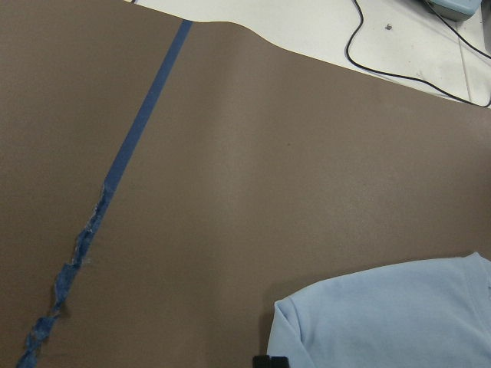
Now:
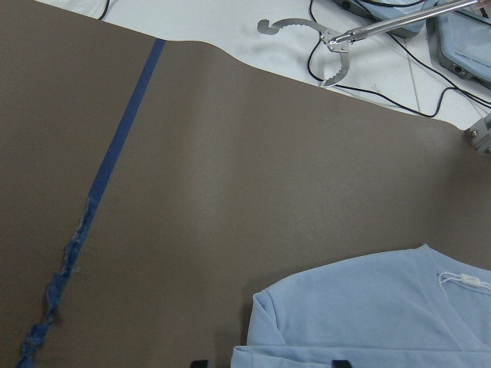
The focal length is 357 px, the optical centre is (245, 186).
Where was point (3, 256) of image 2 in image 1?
[14, 243]
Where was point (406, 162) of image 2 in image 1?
[455, 156]
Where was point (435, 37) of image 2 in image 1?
[490, 19]
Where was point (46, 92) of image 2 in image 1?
[67, 74]
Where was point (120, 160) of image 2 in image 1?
[139, 147]
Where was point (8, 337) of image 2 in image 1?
[13, 328]
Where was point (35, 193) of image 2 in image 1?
[50, 179]
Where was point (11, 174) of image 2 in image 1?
[27, 158]
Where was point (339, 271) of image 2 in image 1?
[373, 275]
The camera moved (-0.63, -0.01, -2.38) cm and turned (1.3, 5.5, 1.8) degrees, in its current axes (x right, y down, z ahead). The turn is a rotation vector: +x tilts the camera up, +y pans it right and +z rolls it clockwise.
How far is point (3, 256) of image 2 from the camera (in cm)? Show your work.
Match in image 1: (14, 243)
Lens distortion: small
Without the rotation = (14, 243) rotated by (-1.3, -5.5, -1.8) degrees = (-37, 264)
Disparity in x = -37 - 3 = -40 px
Pixels from centre = -37 - 245 = -282 px
Depth = (focal length * move right - pixels from centre * move ahead) / disparity = (357 * (-0.63) - (-282) * (-2.38)) / (-40) = (-224.91 - 671.16) / (-40) = -896.07 / (-40) = 22.4 cm
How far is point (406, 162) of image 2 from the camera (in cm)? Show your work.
Match in image 1: (455, 156)
Lens distortion: small
Without the rotation = (455, 156) rotated by (-1.3, -5.5, -1.8) degrees = (410, 160)
Disparity in x = 410 - 406 = 4 px, too small to triangulate
Estimated depth ≈ 36.9 cm
